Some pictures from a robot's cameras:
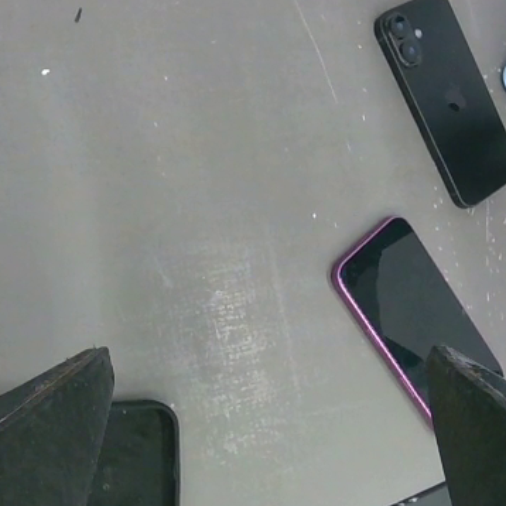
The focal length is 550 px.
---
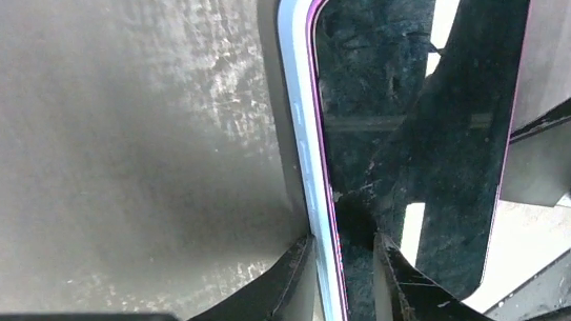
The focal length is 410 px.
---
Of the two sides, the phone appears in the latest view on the right.
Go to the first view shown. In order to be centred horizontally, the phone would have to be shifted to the left.
